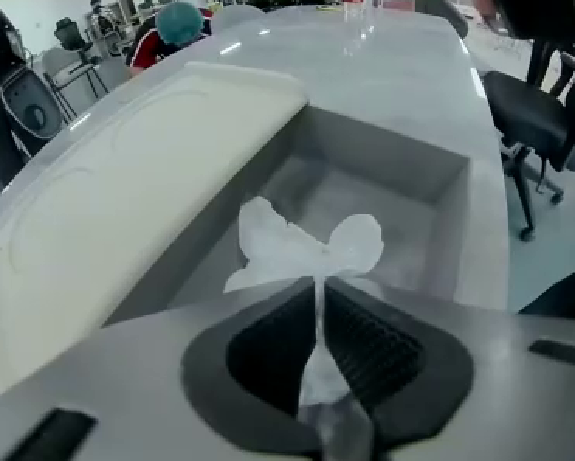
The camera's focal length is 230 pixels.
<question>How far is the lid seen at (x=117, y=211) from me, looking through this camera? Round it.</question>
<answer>12 centimetres.</answer>
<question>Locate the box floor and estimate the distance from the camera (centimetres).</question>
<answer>(x=397, y=221), 18 centimetres</answer>
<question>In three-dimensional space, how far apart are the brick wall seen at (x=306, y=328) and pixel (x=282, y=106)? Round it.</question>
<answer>No brick wall visible.</answer>
